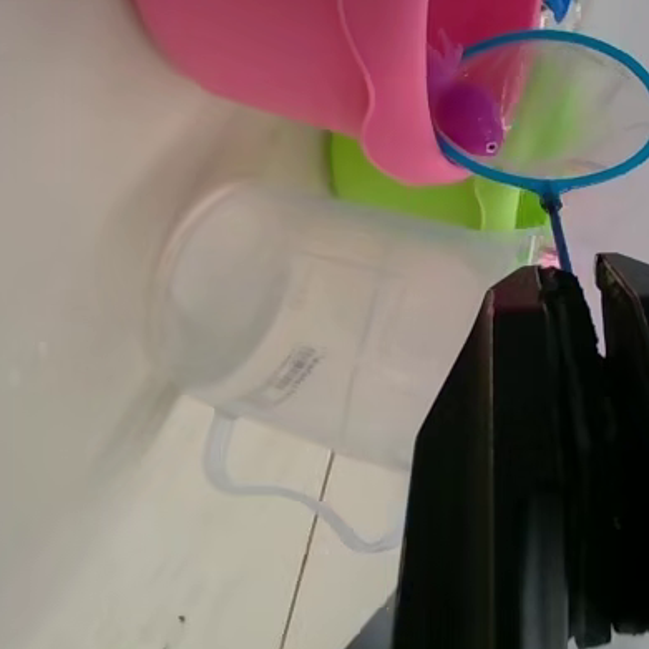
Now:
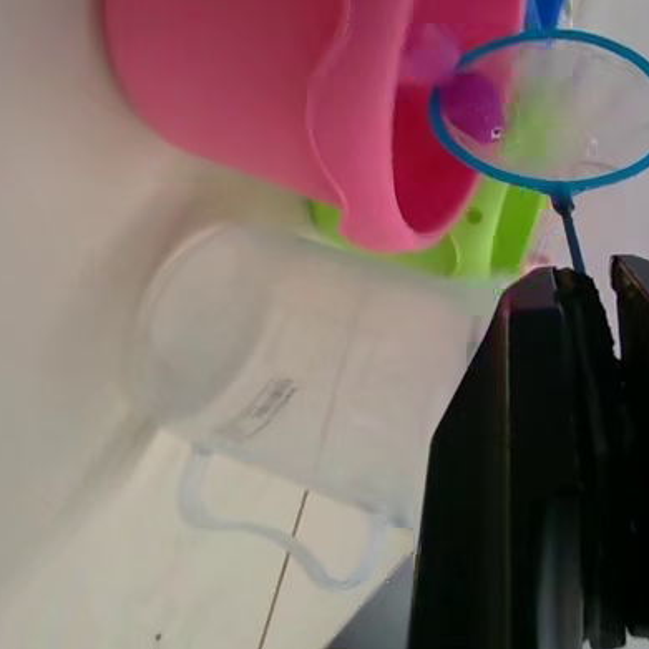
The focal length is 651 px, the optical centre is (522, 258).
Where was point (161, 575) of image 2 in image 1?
[185, 555]
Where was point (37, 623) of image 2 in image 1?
[51, 594]
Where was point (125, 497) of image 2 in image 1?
[146, 458]
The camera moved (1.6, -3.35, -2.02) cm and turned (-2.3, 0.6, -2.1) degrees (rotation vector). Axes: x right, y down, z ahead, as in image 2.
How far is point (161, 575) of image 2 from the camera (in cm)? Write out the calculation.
Match in image 1: (185, 555)
Lens distortion: too large to triangulate
Depth by eye ≈ 26.2 cm
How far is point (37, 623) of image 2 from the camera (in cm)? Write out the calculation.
Match in image 1: (51, 594)
Lens distortion: too large to triangulate
Depth by eye ≈ 20.6 cm
